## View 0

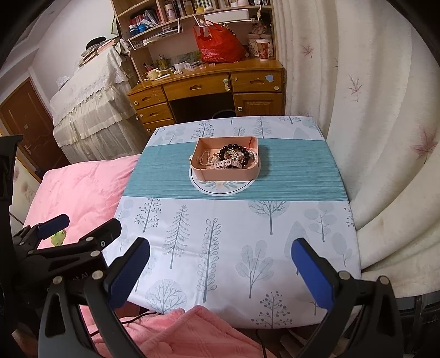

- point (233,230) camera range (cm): 36.1
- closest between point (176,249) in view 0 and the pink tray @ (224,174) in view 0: point (176,249) in view 0
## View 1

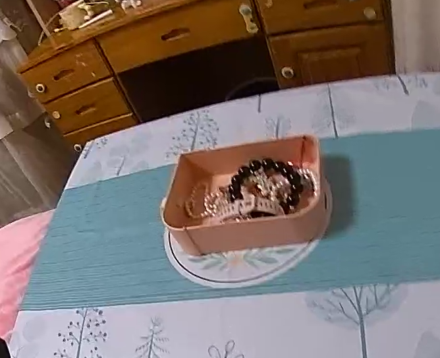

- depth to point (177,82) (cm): 161.1
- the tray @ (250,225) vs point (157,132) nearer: tray @ (250,225)
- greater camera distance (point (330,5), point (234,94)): point (234,94)
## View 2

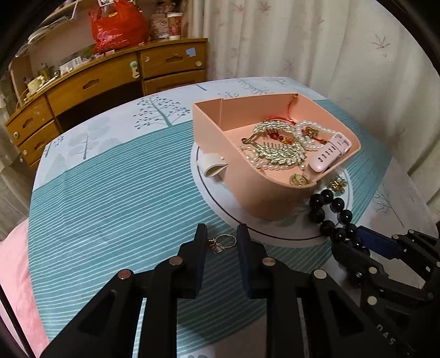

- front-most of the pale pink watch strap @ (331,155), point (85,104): pale pink watch strap @ (331,155)
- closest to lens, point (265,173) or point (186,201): point (186,201)
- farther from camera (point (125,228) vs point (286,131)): point (286,131)
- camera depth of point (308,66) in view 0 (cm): 49.9
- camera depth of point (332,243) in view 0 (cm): 29.5
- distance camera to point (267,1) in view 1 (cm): 103.9
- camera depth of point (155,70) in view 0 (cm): 100.3
